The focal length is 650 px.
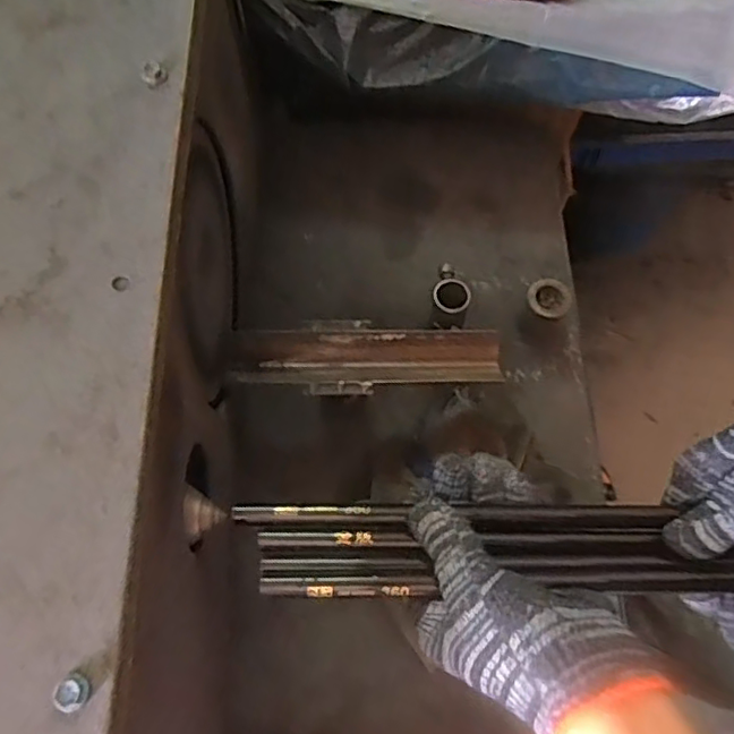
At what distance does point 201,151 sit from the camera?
1.285ft

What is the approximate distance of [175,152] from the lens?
0.995 ft

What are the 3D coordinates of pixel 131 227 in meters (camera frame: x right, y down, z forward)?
(-0.103, -0.061, 0.285)

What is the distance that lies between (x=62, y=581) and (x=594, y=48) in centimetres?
47.8

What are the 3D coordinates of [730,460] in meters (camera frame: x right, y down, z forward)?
(0.194, 0.050, 0.350)

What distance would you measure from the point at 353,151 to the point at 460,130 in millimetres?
98

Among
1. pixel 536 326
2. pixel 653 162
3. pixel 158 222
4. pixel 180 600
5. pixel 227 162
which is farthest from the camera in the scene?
pixel 653 162

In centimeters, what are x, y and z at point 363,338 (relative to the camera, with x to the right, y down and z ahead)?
(-0.3, -1.9, 43.7)

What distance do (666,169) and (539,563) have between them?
0.977m

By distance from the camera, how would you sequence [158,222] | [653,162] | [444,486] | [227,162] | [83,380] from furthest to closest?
[653,162], [227,162], [444,486], [158,222], [83,380]

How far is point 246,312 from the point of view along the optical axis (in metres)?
0.502

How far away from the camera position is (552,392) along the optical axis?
49.4 cm

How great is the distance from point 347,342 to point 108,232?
18.8cm

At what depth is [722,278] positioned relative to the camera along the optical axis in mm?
1403

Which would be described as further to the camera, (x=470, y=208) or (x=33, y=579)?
(x=470, y=208)

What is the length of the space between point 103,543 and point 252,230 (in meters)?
0.344

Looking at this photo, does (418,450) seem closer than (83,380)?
No

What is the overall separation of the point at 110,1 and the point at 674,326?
1.283 m

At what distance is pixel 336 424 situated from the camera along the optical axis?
491 mm

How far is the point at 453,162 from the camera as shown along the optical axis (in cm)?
57.4

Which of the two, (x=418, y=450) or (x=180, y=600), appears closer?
(x=180, y=600)

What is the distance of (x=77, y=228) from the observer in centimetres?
28.4

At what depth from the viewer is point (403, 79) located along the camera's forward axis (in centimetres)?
49.5
